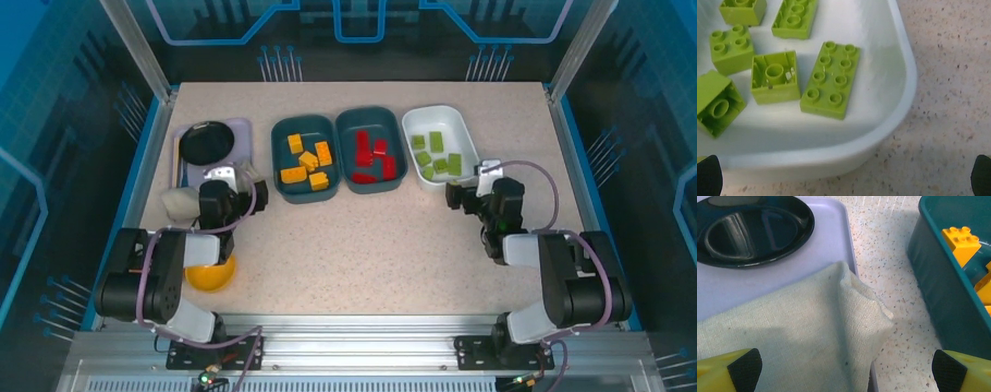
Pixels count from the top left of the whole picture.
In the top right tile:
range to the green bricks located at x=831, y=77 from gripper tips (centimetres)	10.5
